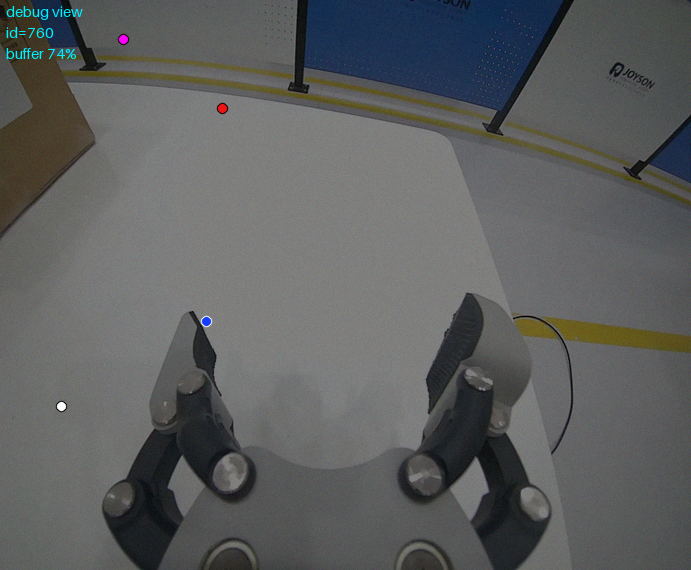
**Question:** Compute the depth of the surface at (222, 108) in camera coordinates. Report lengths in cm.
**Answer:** 33.8 centimetres

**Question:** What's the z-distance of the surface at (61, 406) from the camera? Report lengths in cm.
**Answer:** 15.3 centimetres

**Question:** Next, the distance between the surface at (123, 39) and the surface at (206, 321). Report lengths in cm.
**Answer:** 264.9 centimetres

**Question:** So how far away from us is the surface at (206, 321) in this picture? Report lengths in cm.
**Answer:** 19.2 centimetres

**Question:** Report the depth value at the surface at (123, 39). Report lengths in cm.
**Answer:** 159.4 centimetres

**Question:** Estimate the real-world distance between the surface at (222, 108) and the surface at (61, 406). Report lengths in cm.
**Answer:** 36.7 centimetres

